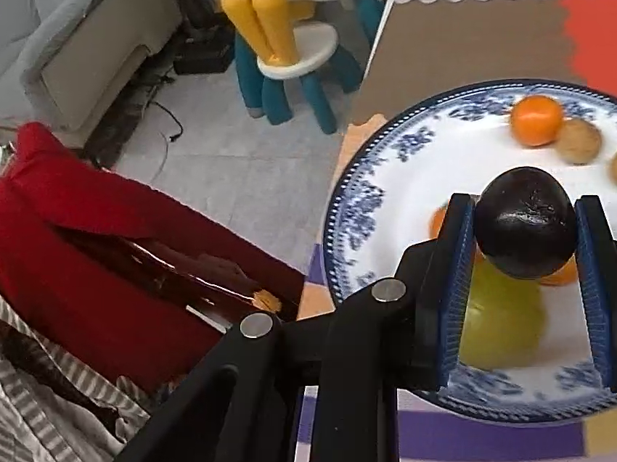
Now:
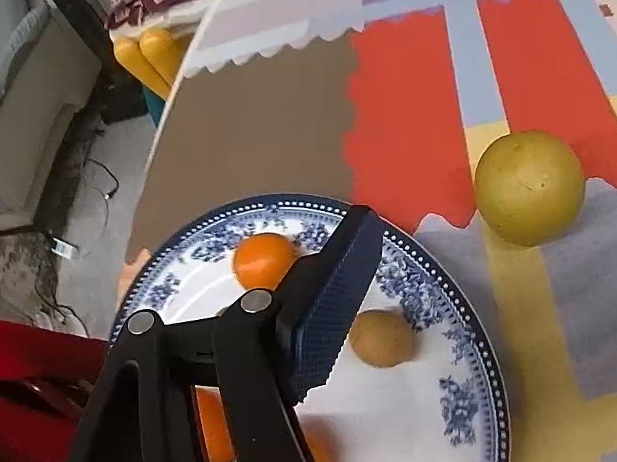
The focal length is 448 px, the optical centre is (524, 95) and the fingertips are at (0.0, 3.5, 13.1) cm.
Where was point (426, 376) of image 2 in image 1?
out of view
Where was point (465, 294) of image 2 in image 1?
out of view
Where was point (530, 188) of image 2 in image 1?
out of view
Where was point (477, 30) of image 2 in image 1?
out of view
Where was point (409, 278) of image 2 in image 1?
out of view
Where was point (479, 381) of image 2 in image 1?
out of view
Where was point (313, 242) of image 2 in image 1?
[569, 112]
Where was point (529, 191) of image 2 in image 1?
out of view
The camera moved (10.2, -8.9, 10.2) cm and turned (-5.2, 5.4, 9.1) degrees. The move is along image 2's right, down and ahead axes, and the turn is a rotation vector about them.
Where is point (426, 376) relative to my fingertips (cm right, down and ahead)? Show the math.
Match in image 1: out of view, so can't triangulate
Depth by eye ≈ 15.0 cm
Right of the camera ≈ -3.9 cm
Down from the camera ≈ 11.2 cm
Offset = (right, down, depth) − fingertips = (-3.9, 11.2, 15.0) − (0.0, 3.5, 13.1) = (-3.9, 7.7, 1.9) cm
Between the fingers? no
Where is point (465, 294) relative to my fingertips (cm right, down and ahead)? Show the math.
Match in image 1: out of view, so can't triangulate
Depth by eye ≈ 18.3 cm
Right of the camera ≈ -2.6 cm
Down from the camera ≈ 8.8 cm
Offset = (right, down, depth) − fingertips = (-2.6, 8.8, 18.3) − (0.0, 3.5, 13.1) = (-2.6, 5.3, 5.2) cm
Between the fingers? no
